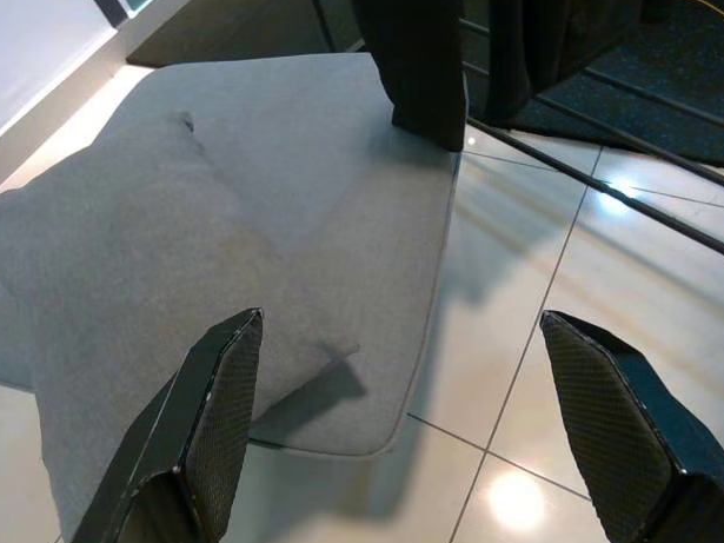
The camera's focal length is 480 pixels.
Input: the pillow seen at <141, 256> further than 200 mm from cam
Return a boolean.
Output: True
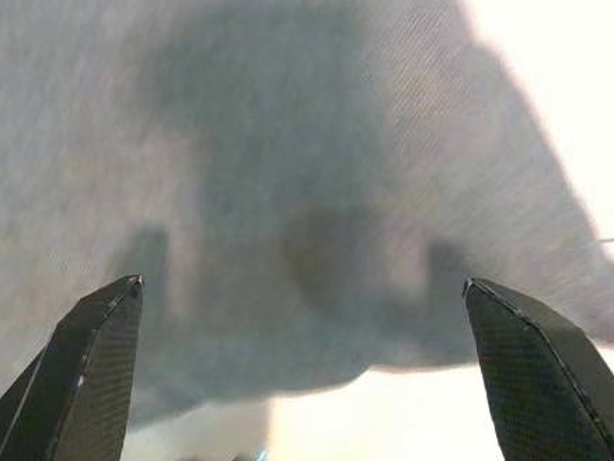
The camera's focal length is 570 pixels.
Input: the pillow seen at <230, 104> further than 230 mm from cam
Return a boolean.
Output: False
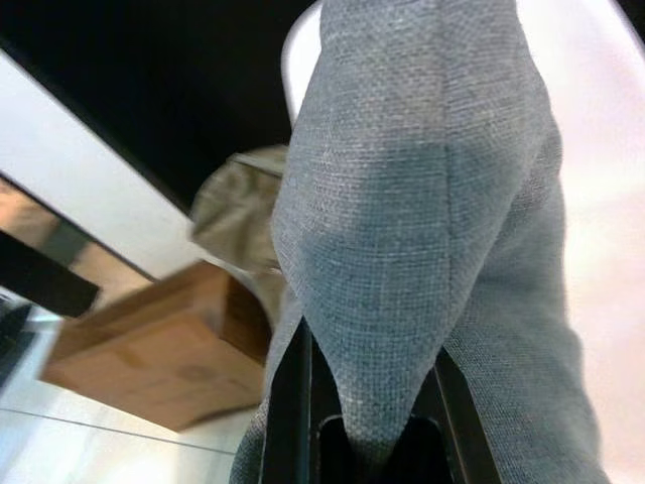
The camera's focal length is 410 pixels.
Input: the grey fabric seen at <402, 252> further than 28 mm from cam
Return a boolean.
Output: True
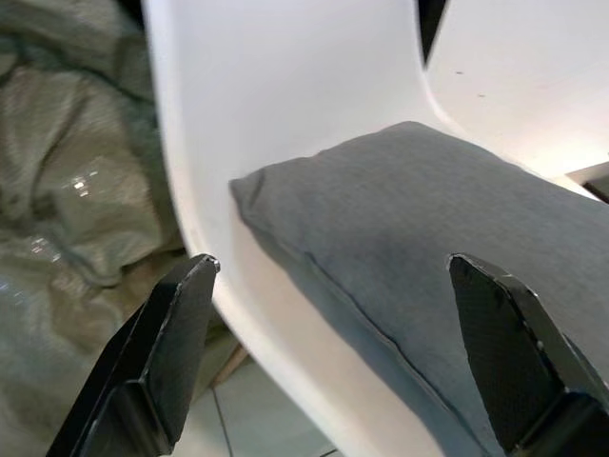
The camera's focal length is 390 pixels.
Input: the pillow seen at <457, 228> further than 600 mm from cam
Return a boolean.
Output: False
